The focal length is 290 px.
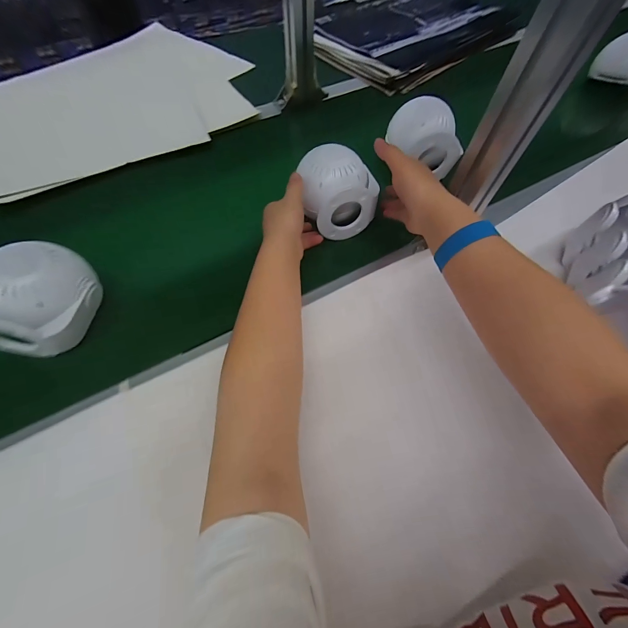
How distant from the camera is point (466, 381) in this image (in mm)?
326

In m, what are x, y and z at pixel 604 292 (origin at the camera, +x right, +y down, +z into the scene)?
(0.293, -0.022, 0.293)

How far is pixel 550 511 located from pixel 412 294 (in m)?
0.239

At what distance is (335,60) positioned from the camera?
0.679m

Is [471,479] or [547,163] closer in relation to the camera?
[471,479]

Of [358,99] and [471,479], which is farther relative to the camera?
[358,99]

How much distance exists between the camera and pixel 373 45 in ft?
2.249

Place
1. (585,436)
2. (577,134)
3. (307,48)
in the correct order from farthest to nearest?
(577,134), (307,48), (585,436)

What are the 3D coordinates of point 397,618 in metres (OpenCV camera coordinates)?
(0.072, 0.260, 0.248)

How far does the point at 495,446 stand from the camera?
28.5 cm

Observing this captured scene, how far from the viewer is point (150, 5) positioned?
139.2 cm

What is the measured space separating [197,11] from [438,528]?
2.298 meters

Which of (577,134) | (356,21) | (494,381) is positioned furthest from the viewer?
(356,21)

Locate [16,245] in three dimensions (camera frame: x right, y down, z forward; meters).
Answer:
(-0.316, -0.073, 0.309)

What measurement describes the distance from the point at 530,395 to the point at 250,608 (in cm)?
25.5

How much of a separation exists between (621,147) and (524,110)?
0.498 metres

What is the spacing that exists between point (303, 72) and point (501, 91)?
0.432 meters

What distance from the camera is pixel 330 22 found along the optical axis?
0.762 metres

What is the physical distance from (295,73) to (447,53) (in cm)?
40.8

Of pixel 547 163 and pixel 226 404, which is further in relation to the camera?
pixel 547 163

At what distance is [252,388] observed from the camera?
0.767 feet

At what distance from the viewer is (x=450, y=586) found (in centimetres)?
25.4

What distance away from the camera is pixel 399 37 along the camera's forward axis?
2.380ft
